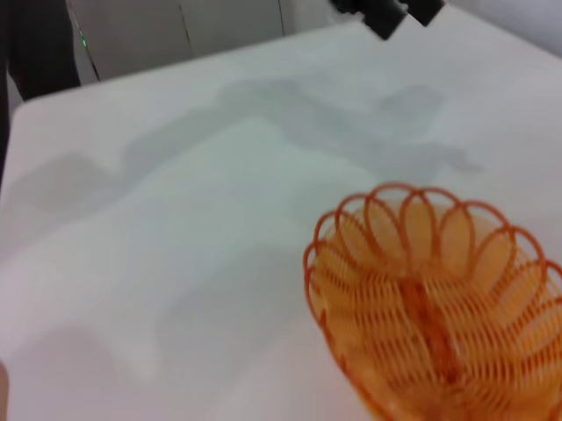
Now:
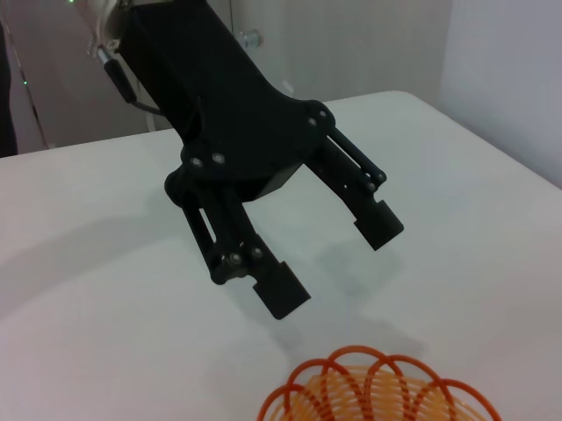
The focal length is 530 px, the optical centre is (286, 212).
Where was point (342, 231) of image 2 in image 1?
[383, 121]
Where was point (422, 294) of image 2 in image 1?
[455, 163]
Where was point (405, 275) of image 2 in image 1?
[439, 150]
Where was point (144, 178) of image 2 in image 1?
[206, 91]
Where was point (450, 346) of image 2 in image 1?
[478, 199]
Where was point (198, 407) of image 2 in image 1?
[268, 249]
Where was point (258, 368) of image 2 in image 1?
[314, 222]
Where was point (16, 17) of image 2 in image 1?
out of view
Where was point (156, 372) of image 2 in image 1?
[232, 228]
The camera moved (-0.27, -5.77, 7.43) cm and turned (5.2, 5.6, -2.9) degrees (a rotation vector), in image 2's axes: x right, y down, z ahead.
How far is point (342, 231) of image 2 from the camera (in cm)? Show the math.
Match in image 1: (383, 121)
Lens distortion: small
With the camera's turn undone = (383, 121) rotated by (-5.2, -5.6, 2.9) degrees = (333, 174)
Disparity in y = 174 - 231 = -57 px
Pixels from centre = 174 - 212 = -38 px
Depth = (focal length × move down - pixels from centre × move ahead) / disparity = (530 × (-5.77) - (-38) × 7.43) / (-57) = (-3058.1 - (-282.34)) / (-57) = -2775.76 / (-57) = 48.7 cm
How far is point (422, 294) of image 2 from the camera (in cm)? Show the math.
Match in image 1: (455, 163)
Lens distortion: small
With the camera's turn undone = (455, 163) rotated by (-5.2, -5.6, 2.9) degrees = (400, 219)
Disparity in y = 219 - 294 = -75 px
Pixels from centre = 219 - 212 = 7 px
Depth = (focal length × move down - pixels from centre × move ahead) / disparity = (530 × (-5.77) - 7 × 7.43) / (-75) = (-3058.1 - 52.01) / (-75) = -3110.11 / (-75) = 41.5 cm
